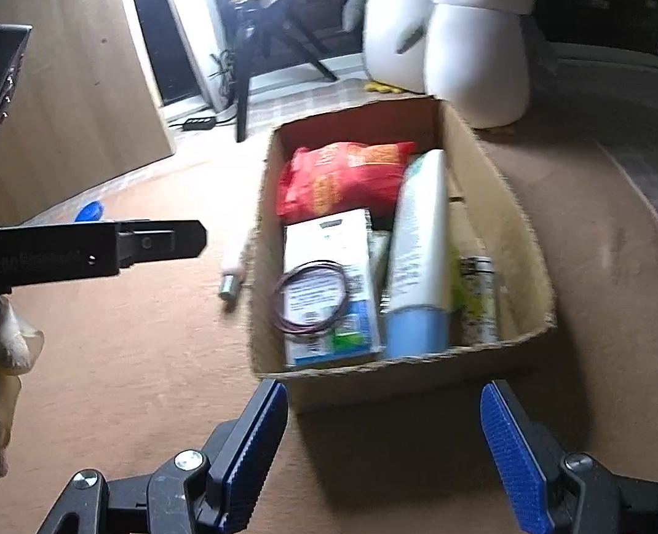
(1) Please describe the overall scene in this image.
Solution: An open box of assorted items, including a shiny red packet, a white tube with a blue end, a flat white package and a dark coiled loop, rests on a brown surface. Two black gripper fingers with textured blue pads extend into the foreground, and another black mechanical part enters from the left. In the background are a wooden panel, a black stand and rounded white objects.
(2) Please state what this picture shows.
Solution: The picture shows an open box containing a red packet, a white and blue tube and other small items, with robotic gripper jaws visible in the foreground.
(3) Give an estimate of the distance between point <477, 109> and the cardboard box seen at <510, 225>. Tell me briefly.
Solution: The distance of point <477, 109> from the cardboard box seen at <510, 225> is about 18.8 centimetres.
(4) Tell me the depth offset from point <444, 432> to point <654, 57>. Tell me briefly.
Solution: The range offset of point <654, 57> beyond point <444, 432> is 27.8 centimetres.
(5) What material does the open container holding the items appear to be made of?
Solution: Brown corrugated cardboard
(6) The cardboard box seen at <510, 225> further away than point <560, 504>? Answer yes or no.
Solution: yes
